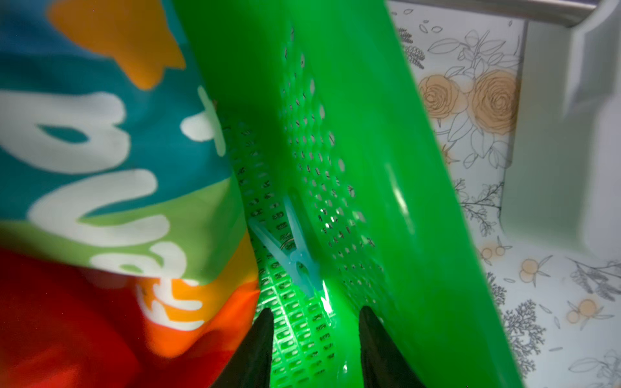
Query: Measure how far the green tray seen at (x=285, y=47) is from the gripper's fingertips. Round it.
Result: About 10 cm.
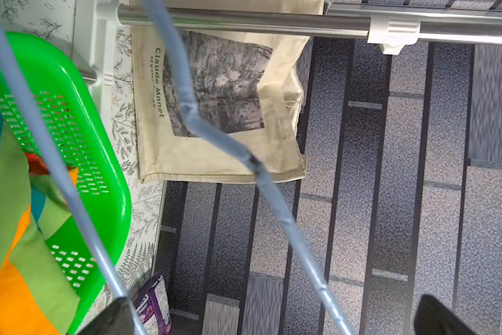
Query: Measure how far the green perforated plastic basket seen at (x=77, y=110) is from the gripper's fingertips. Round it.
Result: About 29 cm.
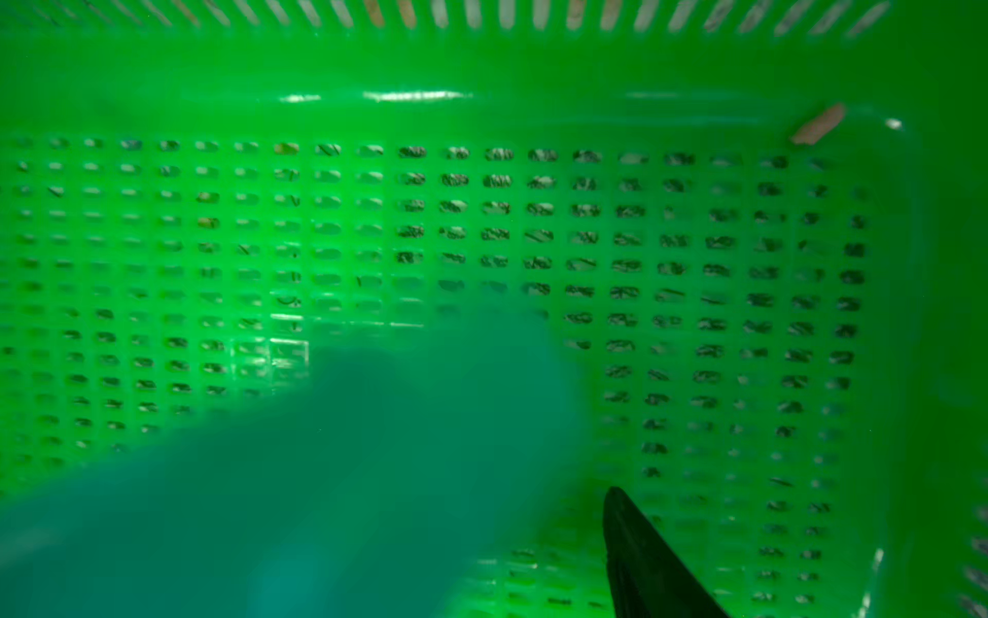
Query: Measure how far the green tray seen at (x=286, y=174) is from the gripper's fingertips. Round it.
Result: About 11 cm.
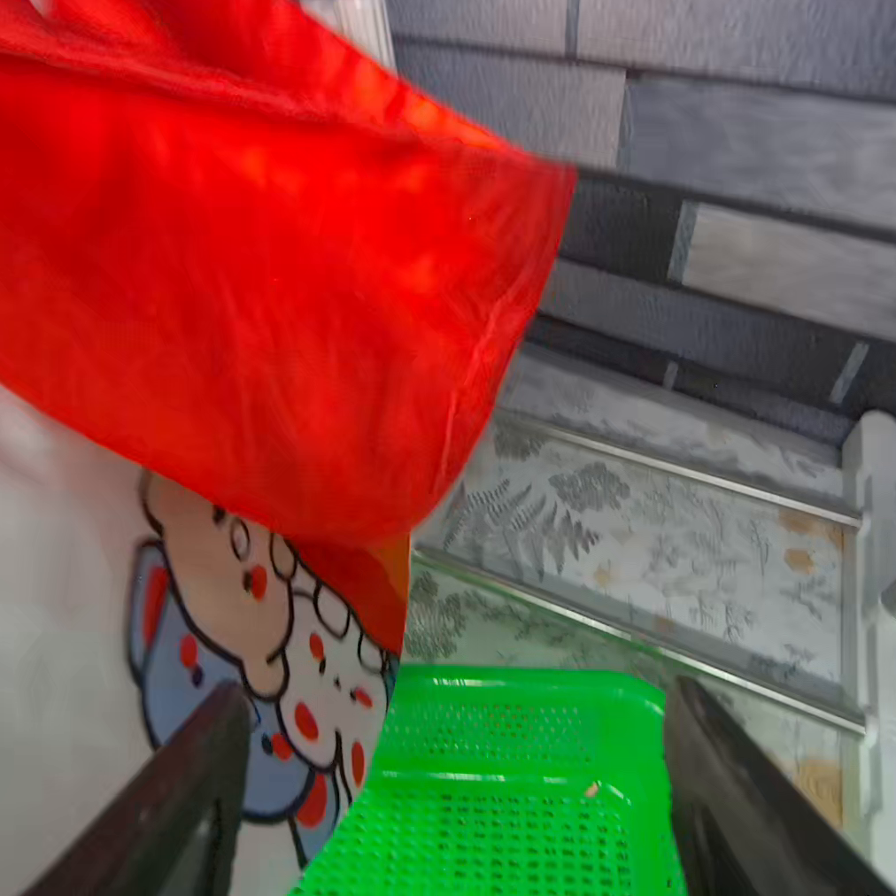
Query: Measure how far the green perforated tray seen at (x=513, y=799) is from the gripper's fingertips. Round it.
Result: About 39 cm.
